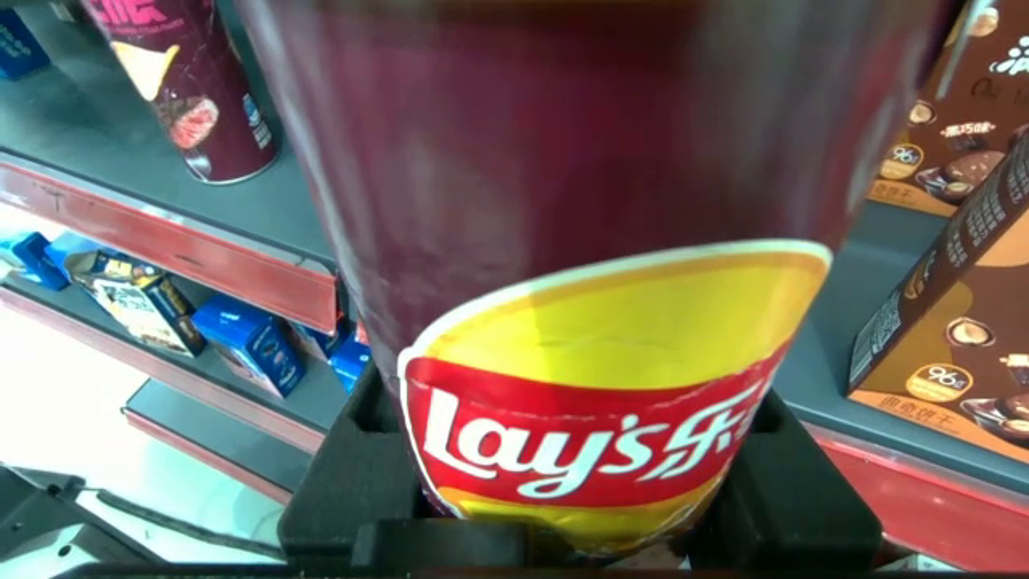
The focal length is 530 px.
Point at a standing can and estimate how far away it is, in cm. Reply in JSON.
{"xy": [184, 81], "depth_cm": 31.4}
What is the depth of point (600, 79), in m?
0.037
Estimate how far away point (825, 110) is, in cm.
4.0
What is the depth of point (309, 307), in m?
0.333
